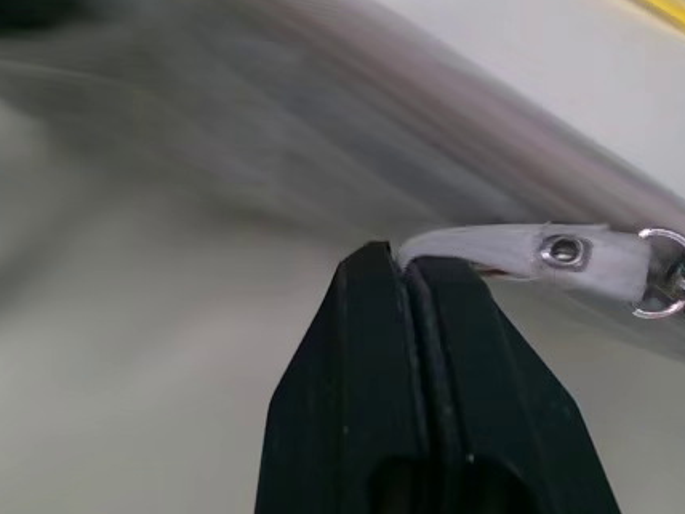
Judging by depth only, is point column 455, row 393 nearer to the viewer than point column 650, row 268?
=> yes
How far into the scene is point column 432, row 418, counting from the camera?
=> approx. 2.5 in
Could you estimate how far point column 447, row 274 is from the camera?
=> approx. 3.1 in
What's the camera's distance to point column 597, row 215?
=> approx. 3.5 in
